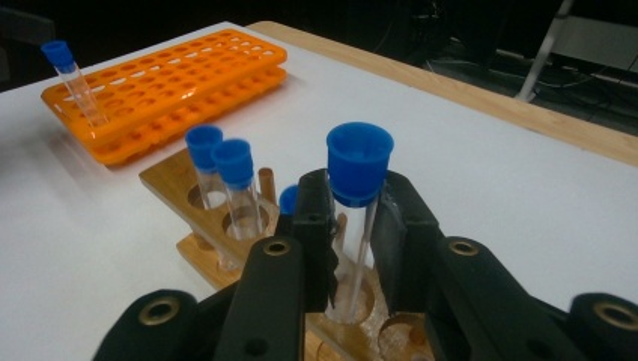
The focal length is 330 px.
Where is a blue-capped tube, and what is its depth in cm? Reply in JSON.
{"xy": [56, 50], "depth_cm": 24.0}
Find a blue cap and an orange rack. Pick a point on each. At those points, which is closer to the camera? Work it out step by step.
Blue cap: pixel (205, 136), depth ≈ 14.8 cm
Orange rack: pixel (167, 91), depth ≈ 33.5 cm
Comparison: 14.8 < 33.5
Answer: blue cap
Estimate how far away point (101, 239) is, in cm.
25.8
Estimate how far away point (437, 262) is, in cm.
6.9
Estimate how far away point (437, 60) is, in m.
1.93
